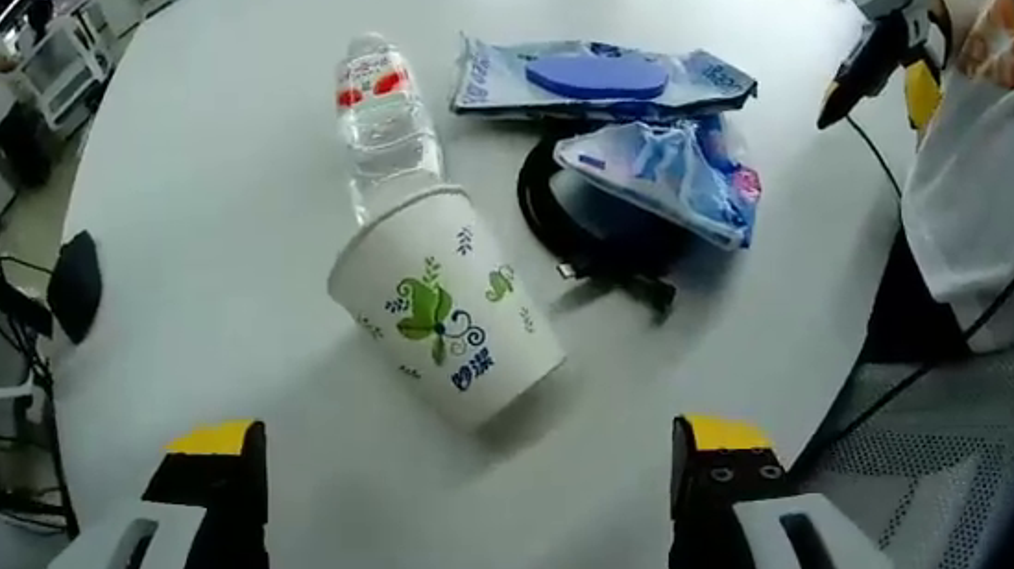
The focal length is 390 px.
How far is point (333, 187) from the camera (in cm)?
23.6
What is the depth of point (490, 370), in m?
0.13
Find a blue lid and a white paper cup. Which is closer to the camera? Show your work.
Blue lid: pixel (575, 76), depth: about 24.4 cm
White paper cup: pixel (423, 276), depth: about 12.7 cm
Depths: 12.7 < 24.4
Closer to the camera: white paper cup
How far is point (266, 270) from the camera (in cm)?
20.8
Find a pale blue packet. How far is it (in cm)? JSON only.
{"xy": [706, 85], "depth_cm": 22.6}
